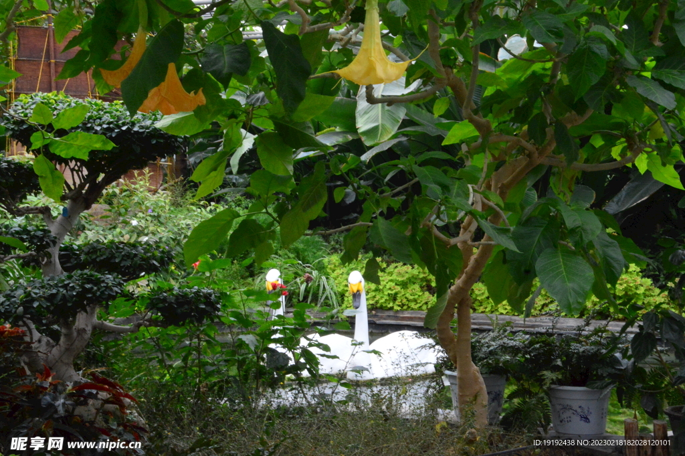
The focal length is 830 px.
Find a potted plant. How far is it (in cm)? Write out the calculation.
Pixel: (576, 376)
Edges: (567, 334), (589, 434)
Size in pixels = sqrt((589 - 567)^2 + (434 - 334)^2) = 102 px
True size: about 54.9 cm
Depth = focal length * true size / size in pixels = 830 * 54.9 / 102 = 446.7 cm
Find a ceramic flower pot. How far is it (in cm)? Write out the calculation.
Pixel: (491, 389)
Edges: (445, 382), (504, 400)
Size in pixels = sqrt((504 - 445)^2 + (400 - 382)^2) = 62 px
True size: about 33.8 cm
Depth = focal length * true size / size in pixels = 830 * 33.8 / 62 = 452.5 cm
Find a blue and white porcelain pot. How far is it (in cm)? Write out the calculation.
Pixel: (578, 410)
Edges: (549, 403), (606, 416)
Size in pixels = sqrt((606 - 549)^2 + (416 - 403)^2) = 58 px
True size: about 30.8 cm
Depth = focal length * true size / size in pixels = 830 * 30.8 / 58 = 440.8 cm
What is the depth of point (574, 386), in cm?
446.5
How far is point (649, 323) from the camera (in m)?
3.976
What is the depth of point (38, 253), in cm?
405.0
